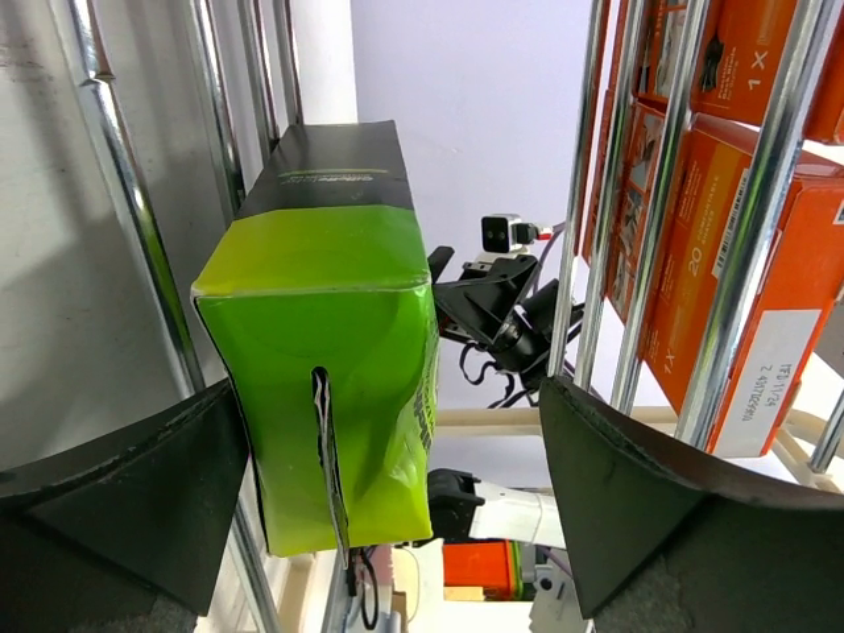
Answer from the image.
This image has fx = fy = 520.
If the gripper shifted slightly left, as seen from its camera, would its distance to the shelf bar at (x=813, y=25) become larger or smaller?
larger
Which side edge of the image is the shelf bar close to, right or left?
right
